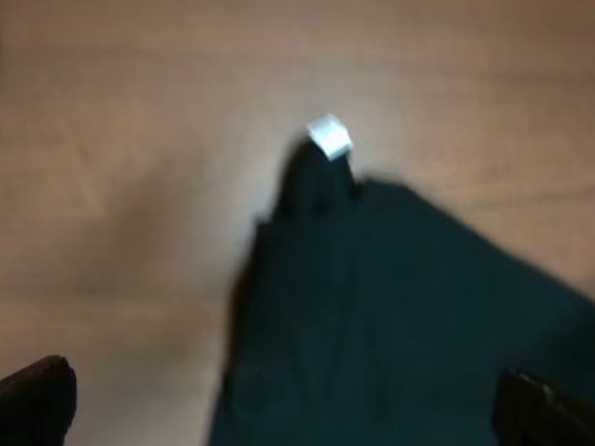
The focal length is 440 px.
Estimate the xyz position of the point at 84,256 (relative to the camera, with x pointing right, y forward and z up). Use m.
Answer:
(-0.171, 0.349, -0.027)

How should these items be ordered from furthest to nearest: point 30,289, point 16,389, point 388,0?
point 388,0
point 30,289
point 16,389

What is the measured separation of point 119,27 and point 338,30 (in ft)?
0.599

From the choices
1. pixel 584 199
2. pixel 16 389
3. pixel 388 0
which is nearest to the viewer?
pixel 16 389

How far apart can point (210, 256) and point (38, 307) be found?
0.141 meters

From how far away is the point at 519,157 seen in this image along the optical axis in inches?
16.24

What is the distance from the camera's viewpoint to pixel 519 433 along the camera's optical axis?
3.36 inches

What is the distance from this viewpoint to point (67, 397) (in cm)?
9.2

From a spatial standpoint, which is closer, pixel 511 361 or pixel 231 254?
pixel 231 254

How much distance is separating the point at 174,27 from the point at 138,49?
34 millimetres

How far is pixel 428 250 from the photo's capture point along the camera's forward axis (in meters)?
0.394

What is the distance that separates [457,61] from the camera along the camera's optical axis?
1.321 ft

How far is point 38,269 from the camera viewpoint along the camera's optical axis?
0.343m

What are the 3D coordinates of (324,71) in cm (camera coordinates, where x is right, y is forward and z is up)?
(2.3, 38.2, 13.1)

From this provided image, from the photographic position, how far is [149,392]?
0.357 meters

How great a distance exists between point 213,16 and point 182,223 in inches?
6.87

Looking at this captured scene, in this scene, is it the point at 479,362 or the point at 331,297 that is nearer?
the point at 331,297

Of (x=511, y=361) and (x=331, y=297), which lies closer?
(x=331, y=297)

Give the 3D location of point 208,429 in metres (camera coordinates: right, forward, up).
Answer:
(-0.075, 0.364, -0.172)

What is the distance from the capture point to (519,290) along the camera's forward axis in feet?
1.346

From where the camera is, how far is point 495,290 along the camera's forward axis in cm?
40.6

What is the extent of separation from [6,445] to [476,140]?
0.411 m

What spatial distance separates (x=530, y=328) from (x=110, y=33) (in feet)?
1.480
